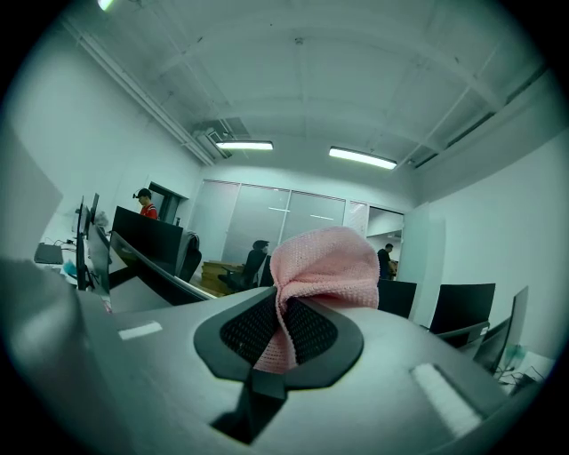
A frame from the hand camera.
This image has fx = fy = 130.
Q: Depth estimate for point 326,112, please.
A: About 1.799 meters.
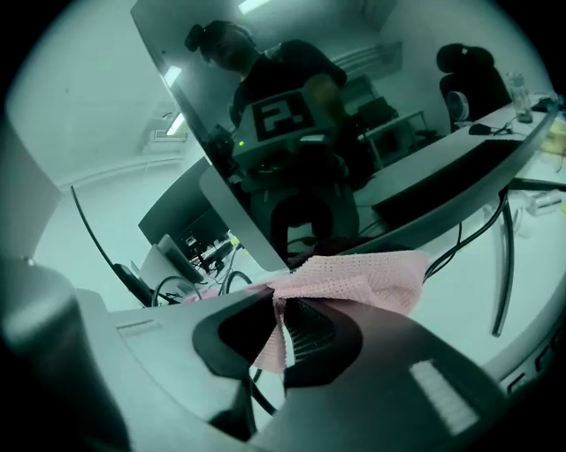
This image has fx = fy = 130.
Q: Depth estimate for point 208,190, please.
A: About 0.218 meters.
